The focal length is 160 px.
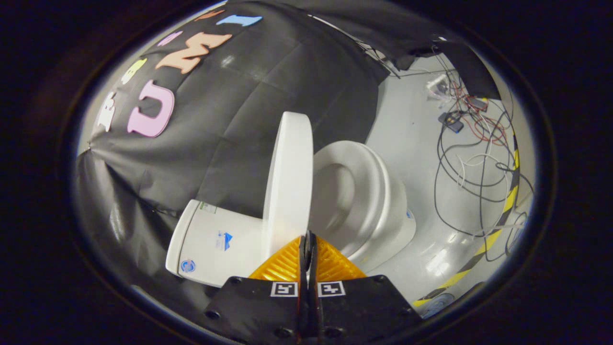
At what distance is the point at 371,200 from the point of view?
0.21 meters

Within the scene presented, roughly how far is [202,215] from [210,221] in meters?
0.03

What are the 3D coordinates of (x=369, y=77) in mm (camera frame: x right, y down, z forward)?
(351, -693, 697)

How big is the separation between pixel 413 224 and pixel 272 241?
49.6cm

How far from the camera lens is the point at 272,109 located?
57.9 centimetres

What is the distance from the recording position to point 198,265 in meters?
0.26

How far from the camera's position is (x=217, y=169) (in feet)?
1.96

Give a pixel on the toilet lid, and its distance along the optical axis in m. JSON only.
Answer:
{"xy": [289, 182], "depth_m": 0.140}

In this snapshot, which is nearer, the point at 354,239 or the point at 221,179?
the point at 354,239

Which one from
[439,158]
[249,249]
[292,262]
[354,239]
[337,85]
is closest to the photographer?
[292,262]

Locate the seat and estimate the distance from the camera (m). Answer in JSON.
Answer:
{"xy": [356, 192], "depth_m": 0.250}

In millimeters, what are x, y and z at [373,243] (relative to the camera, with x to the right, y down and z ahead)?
(95, 112, 205)

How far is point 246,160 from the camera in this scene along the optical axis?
0.63m

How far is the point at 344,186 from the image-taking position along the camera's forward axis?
12.20 inches

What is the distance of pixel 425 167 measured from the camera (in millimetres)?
508

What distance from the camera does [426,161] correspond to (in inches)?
19.99

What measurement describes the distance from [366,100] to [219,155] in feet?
2.61

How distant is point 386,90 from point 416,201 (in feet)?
2.76

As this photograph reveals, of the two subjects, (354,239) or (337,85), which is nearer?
(354,239)
